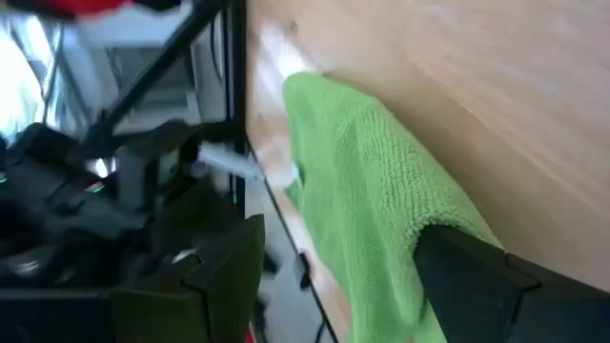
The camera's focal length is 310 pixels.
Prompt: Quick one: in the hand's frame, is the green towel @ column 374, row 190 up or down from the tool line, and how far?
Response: 0.007 m up

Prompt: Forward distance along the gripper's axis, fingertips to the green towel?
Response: Around 0.017 m

